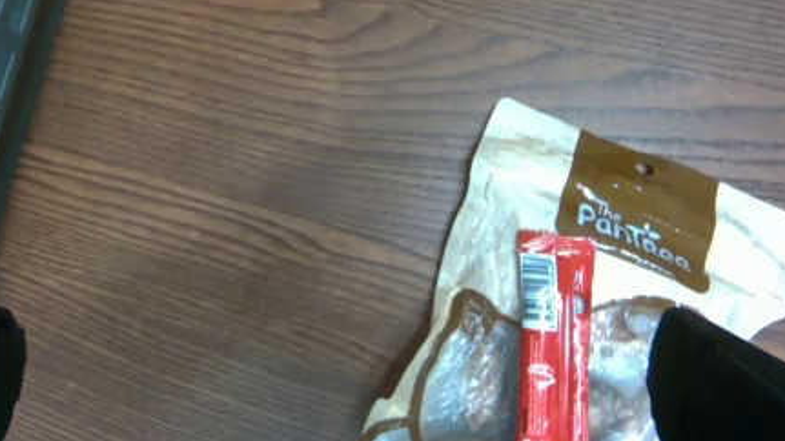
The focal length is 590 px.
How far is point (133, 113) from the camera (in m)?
0.340
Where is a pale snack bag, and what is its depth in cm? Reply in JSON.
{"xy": [700, 248], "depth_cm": 26.8}
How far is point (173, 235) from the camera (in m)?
0.323
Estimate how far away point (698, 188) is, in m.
0.286
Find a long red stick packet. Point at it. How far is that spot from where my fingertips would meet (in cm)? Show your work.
Where the fingertips would meet: at (321, 342), depth ≈ 9.5 cm
Long red stick packet: at (554, 256), depth ≈ 26.4 cm
Ahead = object depth − fingertip depth = 26.4 − 9.5 = 16.9 cm
Right of the fingertips ≈ 10.2 cm
Down from the fingertips ≈ 2.1 cm
Straight-line distance = √(ahead² + right² + down²) = √(16.9² + 10.2² + 2.1²) = 19.9 cm
